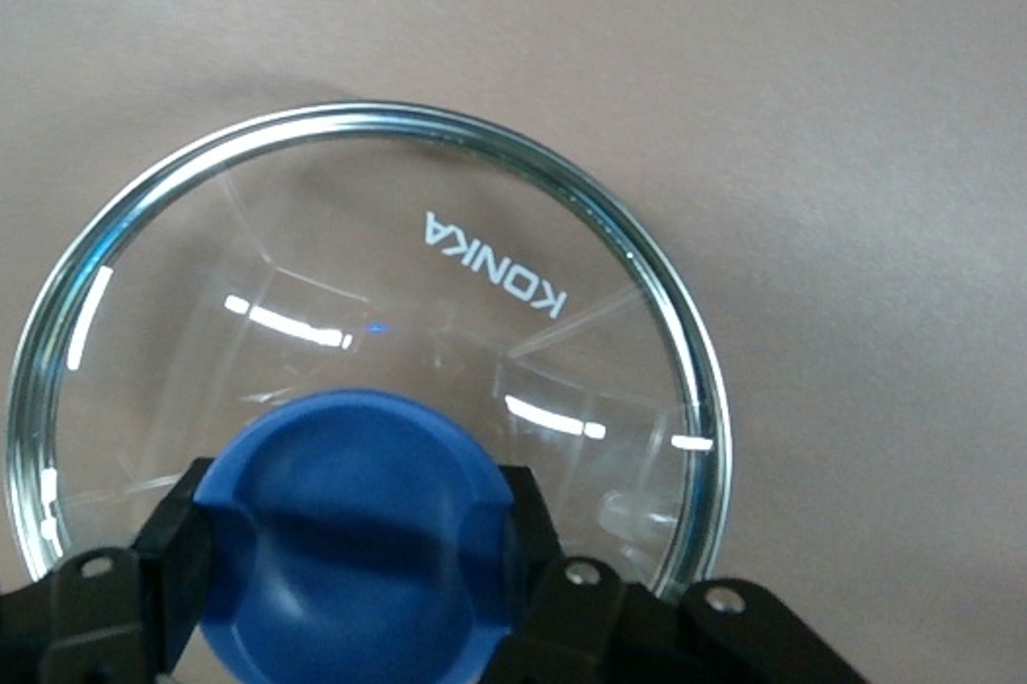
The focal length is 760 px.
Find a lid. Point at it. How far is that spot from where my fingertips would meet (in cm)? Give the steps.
Where the fingertips would meet: at (360, 529), depth ≈ 16.4 cm
Lid: at (412, 253), depth ≈ 21.9 cm
Forward = object depth - fingertip depth = 21.9 - 16.4 = 5.5 cm
Right of the fingertips ≈ 1.2 cm
Down from the fingertips ≈ -5.9 cm
Total distance = sqrt(forward^2 + right^2 + down^2) = sqrt(5.5^2 + 1.2^2 + (-5.9)^2) = 8.2 cm
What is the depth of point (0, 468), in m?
0.246
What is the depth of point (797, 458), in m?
0.242
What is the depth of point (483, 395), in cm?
22.1
